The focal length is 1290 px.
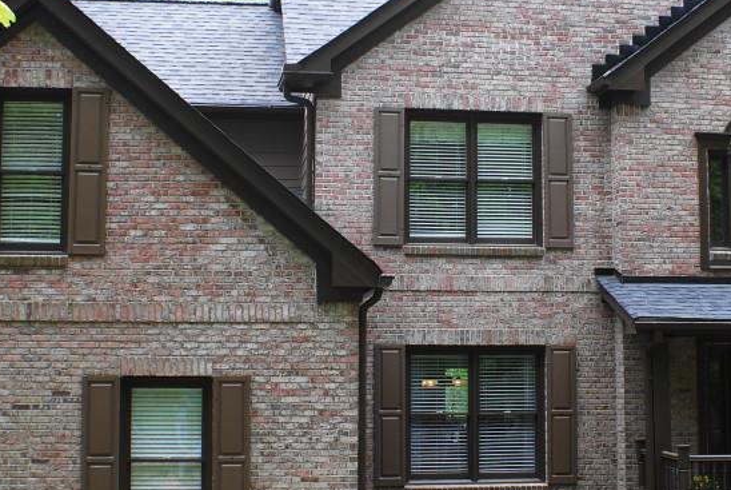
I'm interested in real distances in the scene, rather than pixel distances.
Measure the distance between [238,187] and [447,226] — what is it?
146 inches

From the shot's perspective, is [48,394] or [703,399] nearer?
[48,394]

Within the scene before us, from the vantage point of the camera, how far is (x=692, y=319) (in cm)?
1476

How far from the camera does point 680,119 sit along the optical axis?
16211 mm

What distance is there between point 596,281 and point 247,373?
5082mm

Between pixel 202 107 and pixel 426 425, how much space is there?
505 cm

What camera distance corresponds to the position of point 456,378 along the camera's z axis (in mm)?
16006

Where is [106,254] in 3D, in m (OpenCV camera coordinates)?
(-2.64, 0.09, 13.31)

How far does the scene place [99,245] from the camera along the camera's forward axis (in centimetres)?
1330

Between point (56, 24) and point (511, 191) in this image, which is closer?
point (56, 24)

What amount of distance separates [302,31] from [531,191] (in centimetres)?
369

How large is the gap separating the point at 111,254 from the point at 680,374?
7.37 metres

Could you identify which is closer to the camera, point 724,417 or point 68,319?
point 68,319

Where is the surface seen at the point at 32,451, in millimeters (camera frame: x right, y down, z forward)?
(-3302, 2057, 13016)

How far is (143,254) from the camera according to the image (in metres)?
13.3

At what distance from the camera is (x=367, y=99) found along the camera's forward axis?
52.9ft

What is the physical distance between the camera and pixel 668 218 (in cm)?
1612

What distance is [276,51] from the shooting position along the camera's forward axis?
18625mm

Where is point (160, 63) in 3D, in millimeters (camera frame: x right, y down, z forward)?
(-2805, -2498, 17851)

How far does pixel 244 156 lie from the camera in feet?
43.3

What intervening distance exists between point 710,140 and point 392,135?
13.4 feet
